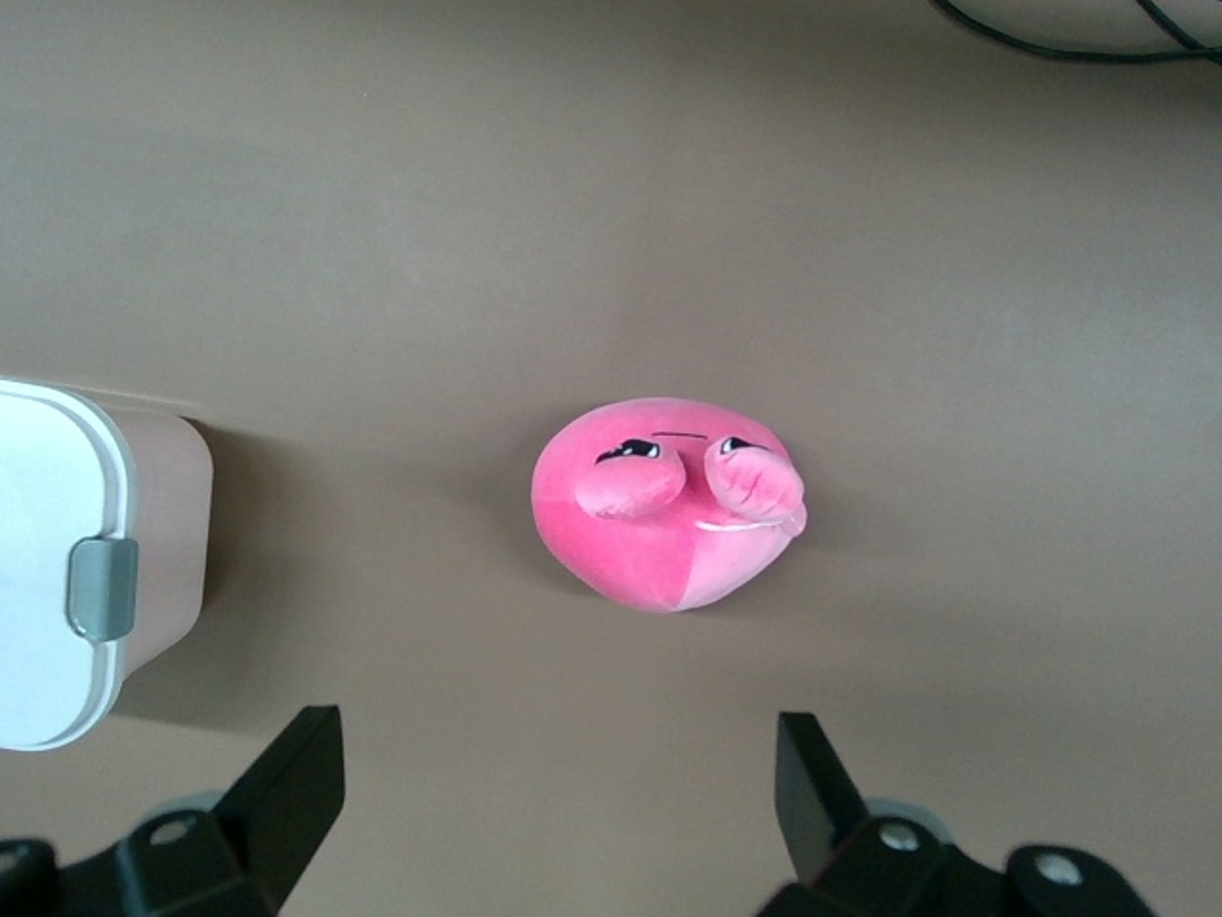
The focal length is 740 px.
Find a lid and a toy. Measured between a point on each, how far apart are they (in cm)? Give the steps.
Lid: at (65, 459), depth ≈ 44.5 cm
Toy: at (663, 497), depth ≈ 40.3 cm
Gap in the image plane ≈ 36.1 cm
Depth gap = 44.5 - 40.3 = 4.2 cm
Straight-line distance = √(gap in the image plane² + depth gap²) = √(36.1² + 4.2²) = 36.3 cm
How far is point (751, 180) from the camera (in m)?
0.561
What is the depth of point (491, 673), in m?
0.610
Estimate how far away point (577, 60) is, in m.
0.558
